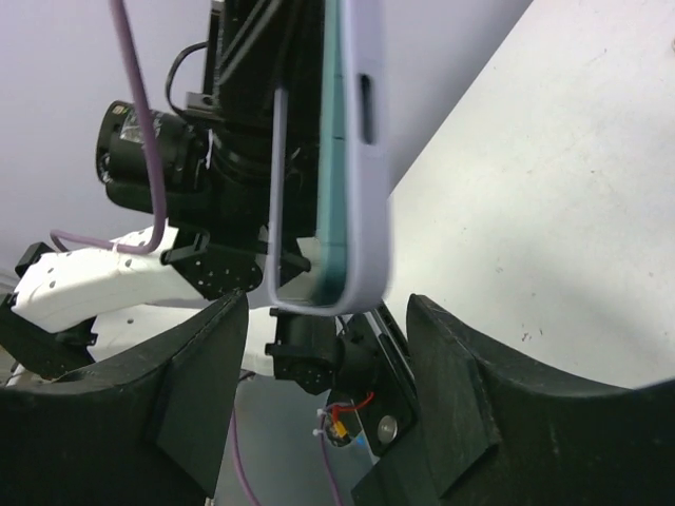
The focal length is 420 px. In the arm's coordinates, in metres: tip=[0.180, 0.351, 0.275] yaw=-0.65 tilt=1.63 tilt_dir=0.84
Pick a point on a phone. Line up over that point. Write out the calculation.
Phone: at (352, 210)
Going straight down, the gripper lands at: (327, 303)
Offset right in the image ~ 0.045 m
Offset up in the image ~ -0.011 m (measured in the arm's xy plane; from this camera angle, the point appears above the landing spot)
Image right, in the arm's axes = (cos(yaw), sin(yaw)) = (cos(-0.65), sin(-0.65)) = (0.796, -0.605)
Image up, in the arm's axes = (-sin(yaw), cos(yaw)) = (0.605, 0.796)
Move = offset right * image right + offset up * image up = 0.045 * (0.796, -0.605) + (-0.011) * (0.605, 0.796) = (0.029, -0.036) m
New position = tip + move = (0.180, 0.351) + (0.029, -0.036) = (0.209, 0.315) m
Distance to move = sqrt(0.029**2 + (-0.036)**2) = 0.046 m
Lined up before moving (within 0.02 m)? 0.046 >= 0.02, so no
